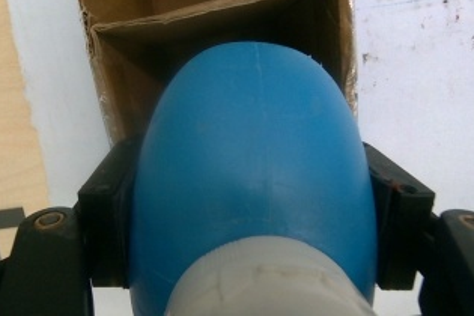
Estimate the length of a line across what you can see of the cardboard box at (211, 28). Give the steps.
Actual size ≈ 10.1 cm
Edge pixels: (89, 48), (349, 7)
Size in pixels = √((349 - 89)² + (48 - 7)²) = 263 px
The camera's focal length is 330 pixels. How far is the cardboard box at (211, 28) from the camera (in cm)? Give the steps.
Depth = focal length × actual size / size in pixels = 330 × 10.1 / 263 = 12.7 cm
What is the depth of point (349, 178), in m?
0.074
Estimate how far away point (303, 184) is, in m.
0.069
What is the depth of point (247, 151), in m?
0.071
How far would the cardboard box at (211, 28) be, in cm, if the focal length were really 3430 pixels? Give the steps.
Depth = focal length × actual size / size in pixels = 3430 × 10.1 / 263 = 131.7 cm
